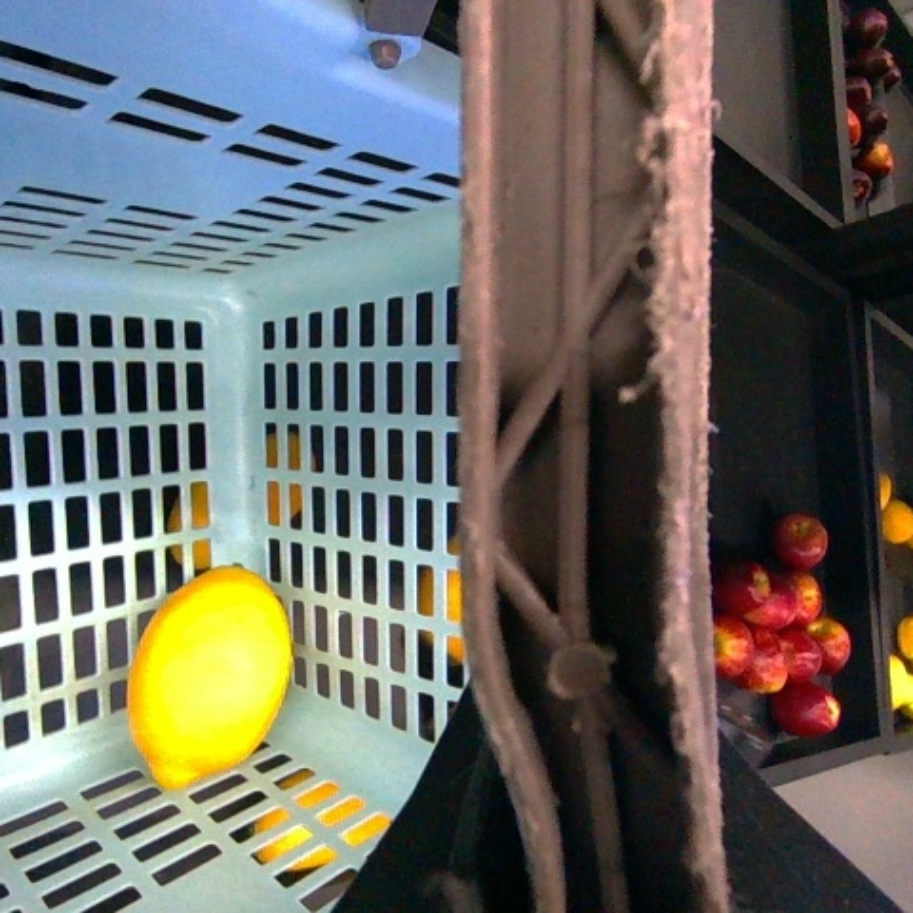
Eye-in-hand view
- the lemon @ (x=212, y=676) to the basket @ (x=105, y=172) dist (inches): 7.6
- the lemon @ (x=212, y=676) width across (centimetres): 6.2
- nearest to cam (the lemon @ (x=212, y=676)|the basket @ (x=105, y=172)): basket
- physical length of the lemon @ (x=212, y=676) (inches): 3.5
